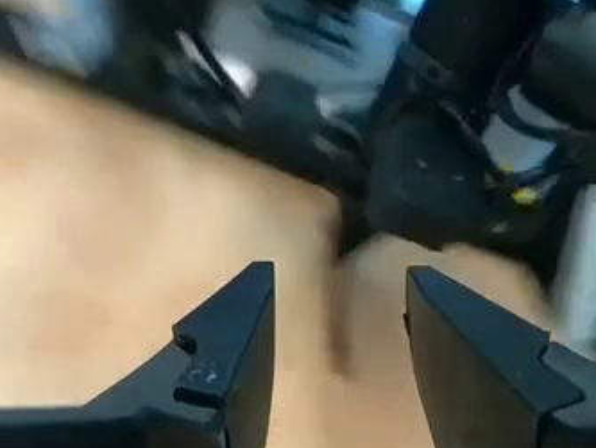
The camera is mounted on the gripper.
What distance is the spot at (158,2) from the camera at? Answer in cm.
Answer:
40.3
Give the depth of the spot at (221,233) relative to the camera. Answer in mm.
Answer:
368
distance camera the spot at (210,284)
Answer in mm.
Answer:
329
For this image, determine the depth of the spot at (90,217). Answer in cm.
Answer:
33.3
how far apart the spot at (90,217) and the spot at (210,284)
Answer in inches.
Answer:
3.1
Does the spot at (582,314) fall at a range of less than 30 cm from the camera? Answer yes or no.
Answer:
no
